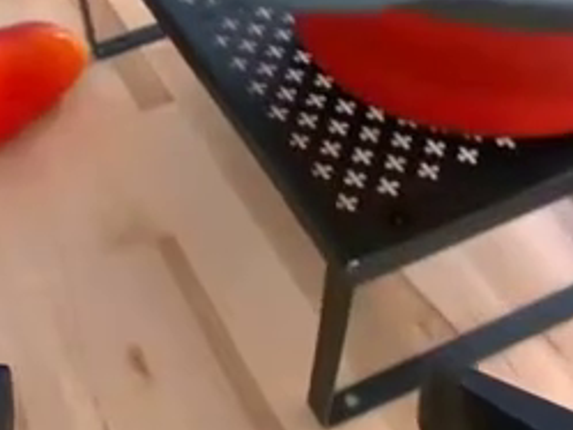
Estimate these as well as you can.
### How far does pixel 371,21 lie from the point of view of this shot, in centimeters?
about 22.9 centimeters

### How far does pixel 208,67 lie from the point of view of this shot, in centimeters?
about 30.0 centimeters

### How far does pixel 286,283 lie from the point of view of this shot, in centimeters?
about 39.7 centimeters

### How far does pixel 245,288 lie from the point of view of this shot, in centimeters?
about 39.4 centimeters

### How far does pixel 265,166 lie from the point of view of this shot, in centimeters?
about 27.4 centimeters

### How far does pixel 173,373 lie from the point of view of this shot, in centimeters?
about 36.0 centimeters

